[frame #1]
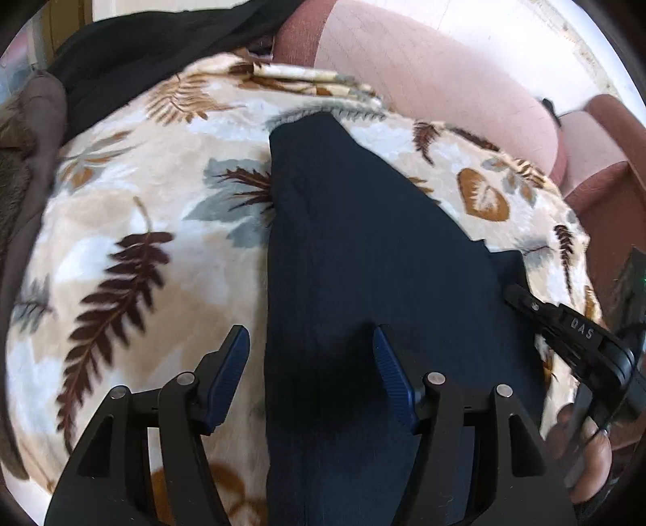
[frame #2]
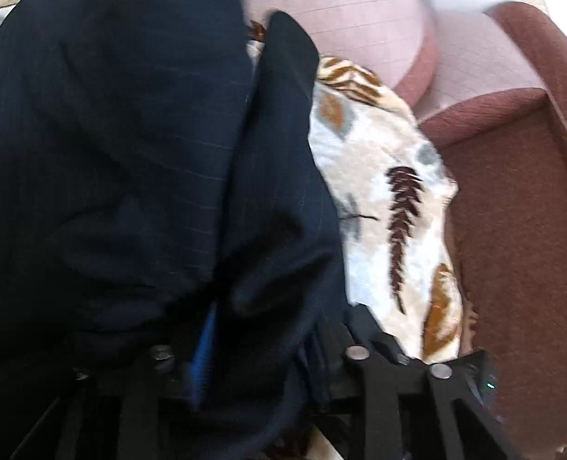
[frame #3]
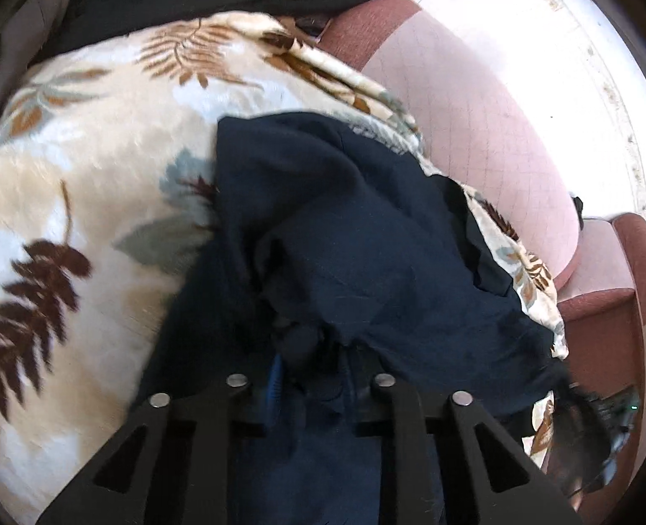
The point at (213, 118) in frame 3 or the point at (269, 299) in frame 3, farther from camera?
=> Of the point at (213, 118) in frame 3 and the point at (269, 299) in frame 3, the more distant from the viewpoint is the point at (213, 118) in frame 3.
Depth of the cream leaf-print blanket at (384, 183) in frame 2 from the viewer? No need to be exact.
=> Seen from the camera, the cream leaf-print blanket at (384, 183) in frame 2 lies at a depth of 37 cm.
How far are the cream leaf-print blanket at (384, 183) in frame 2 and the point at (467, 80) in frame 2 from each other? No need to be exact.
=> The 3D distance between the cream leaf-print blanket at (384, 183) in frame 2 and the point at (467, 80) in frame 2 comes to 33 cm.
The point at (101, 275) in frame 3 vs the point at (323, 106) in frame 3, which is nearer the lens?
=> Of the point at (101, 275) in frame 3 and the point at (323, 106) in frame 3, the lower depth value goes to the point at (101, 275) in frame 3.
